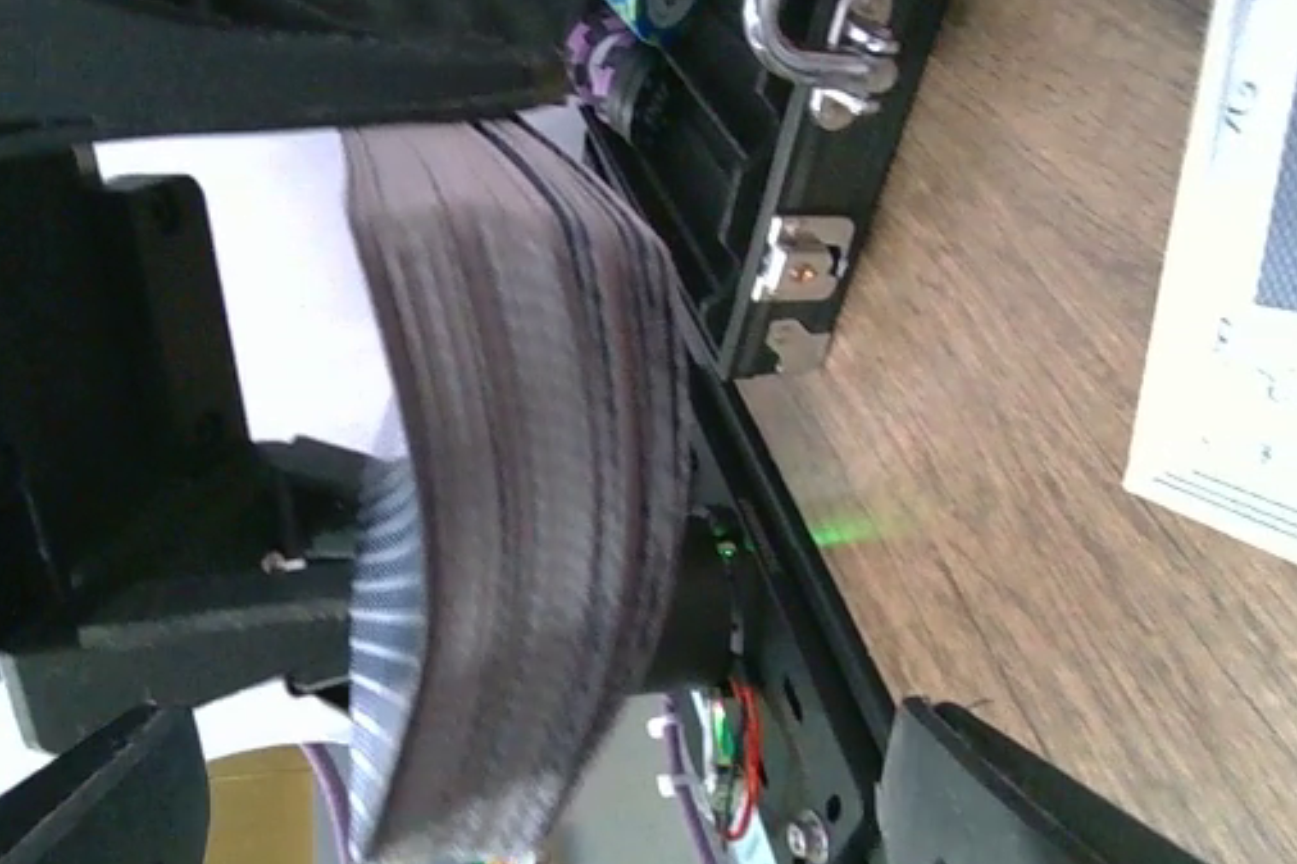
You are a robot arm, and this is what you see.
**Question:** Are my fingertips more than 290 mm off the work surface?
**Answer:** no

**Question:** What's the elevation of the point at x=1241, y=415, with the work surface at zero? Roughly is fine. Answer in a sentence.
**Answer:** Its height is 20 mm.

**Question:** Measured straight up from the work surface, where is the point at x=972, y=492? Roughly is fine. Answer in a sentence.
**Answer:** Its height is 0 mm.

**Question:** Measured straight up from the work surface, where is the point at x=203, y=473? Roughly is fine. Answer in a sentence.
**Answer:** Its height is 173 mm.

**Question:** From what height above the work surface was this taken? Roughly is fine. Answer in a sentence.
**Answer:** The camera is at 154 mm.

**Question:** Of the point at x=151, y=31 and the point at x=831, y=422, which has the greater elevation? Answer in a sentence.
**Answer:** It's the point at x=151, y=31.

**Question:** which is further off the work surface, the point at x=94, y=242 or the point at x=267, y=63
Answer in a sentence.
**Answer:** The point at x=94, y=242 is higher.

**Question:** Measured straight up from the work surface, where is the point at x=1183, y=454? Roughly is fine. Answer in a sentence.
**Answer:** Its height is 20 mm.

